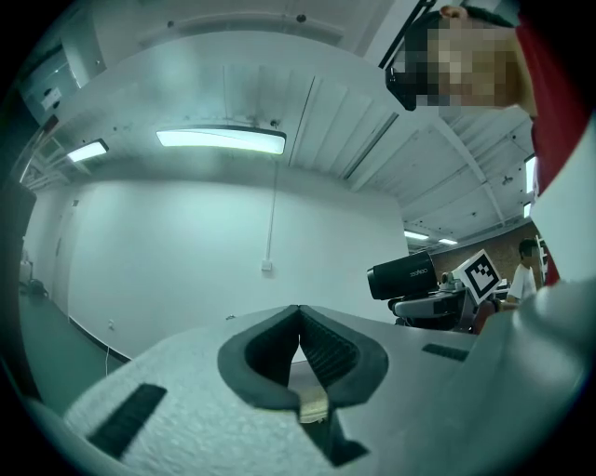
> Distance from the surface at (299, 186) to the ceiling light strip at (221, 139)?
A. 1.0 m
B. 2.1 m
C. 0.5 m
A
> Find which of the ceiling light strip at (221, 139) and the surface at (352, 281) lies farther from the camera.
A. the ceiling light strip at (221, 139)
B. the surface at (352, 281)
B
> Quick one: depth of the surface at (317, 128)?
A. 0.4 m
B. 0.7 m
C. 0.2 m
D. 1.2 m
D
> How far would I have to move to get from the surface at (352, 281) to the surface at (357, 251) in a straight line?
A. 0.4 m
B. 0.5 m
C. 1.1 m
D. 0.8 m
A
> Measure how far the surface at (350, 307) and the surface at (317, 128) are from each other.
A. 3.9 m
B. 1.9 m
B
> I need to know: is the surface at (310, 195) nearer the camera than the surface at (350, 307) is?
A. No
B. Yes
A
